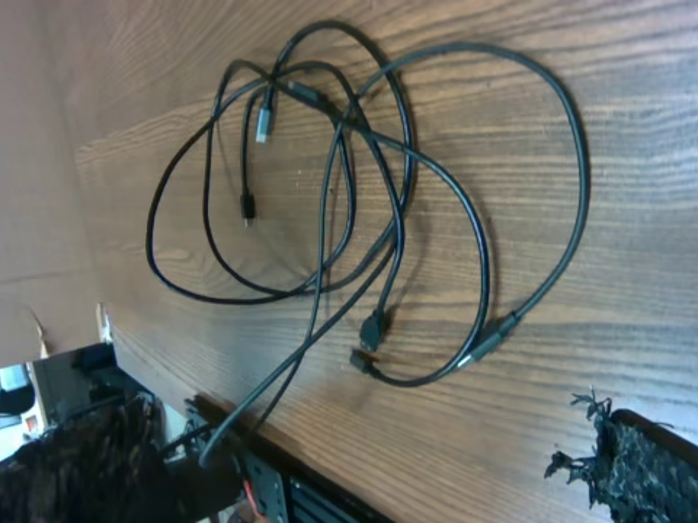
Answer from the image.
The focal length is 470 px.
**Question:** Which of the spot at pixel (176, 275) and the spot at pixel (358, 257) is the camera farther from?
**Answer:** The spot at pixel (176, 275).

**Question:** Which of the spot at pixel (383, 356) and the spot at pixel (525, 114) is the camera farther from?
**Answer:** The spot at pixel (383, 356).

**Question:** Which of the spot at pixel (487, 381) and the spot at pixel (293, 166) is the camera farther from?
**Answer:** The spot at pixel (293, 166).

**Question:** How far does the spot at pixel (3, 135) lie from the point of view of this shot?
**Answer:** About 83.8 centimeters.

